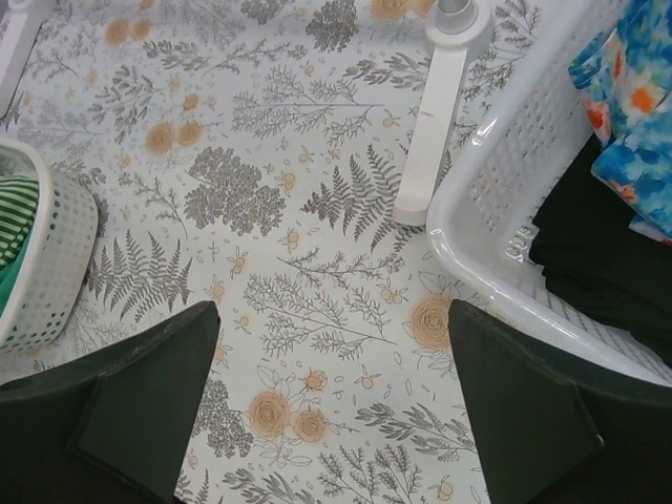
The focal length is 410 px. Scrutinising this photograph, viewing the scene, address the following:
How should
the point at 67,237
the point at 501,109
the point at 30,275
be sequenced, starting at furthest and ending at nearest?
1. the point at 67,237
2. the point at 30,275
3. the point at 501,109

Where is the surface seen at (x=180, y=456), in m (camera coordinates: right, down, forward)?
(-0.043, 0.055, 0.114)

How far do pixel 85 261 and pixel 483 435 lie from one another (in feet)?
1.55

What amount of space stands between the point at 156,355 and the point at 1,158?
549mm

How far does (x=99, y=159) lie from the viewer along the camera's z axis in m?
0.50

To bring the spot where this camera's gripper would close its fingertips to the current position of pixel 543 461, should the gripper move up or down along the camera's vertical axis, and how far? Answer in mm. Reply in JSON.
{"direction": "down", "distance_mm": 21}

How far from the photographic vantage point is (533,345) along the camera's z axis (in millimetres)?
98

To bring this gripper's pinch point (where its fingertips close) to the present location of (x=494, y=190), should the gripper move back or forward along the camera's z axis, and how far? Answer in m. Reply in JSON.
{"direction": "forward", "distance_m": 0.135}

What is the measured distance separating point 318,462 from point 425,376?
0.391 ft

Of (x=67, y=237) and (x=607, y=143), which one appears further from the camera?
(x=67, y=237)

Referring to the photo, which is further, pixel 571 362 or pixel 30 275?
pixel 30 275

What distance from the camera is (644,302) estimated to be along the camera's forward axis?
0.26 meters

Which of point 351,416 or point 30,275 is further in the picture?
point 30,275

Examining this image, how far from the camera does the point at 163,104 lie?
478mm

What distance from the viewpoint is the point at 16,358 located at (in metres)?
0.48

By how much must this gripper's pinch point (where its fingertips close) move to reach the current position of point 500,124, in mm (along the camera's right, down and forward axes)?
(101, -99, 100)

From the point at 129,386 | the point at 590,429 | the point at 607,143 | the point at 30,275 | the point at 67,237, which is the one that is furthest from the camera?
the point at 67,237

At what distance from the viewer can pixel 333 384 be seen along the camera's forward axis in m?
0.36

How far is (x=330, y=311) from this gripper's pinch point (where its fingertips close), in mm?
224

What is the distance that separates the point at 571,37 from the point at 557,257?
0.14 meters

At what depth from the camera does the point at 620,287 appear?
263 millimetres

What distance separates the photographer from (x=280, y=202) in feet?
1.33

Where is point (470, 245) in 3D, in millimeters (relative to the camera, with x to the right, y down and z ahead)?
(90, -8, 275)

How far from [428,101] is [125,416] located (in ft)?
1.12

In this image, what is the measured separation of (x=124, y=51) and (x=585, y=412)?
24.15 inches

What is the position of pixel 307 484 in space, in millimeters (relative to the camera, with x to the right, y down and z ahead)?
(-25, 196, 352)

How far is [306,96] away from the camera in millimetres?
418
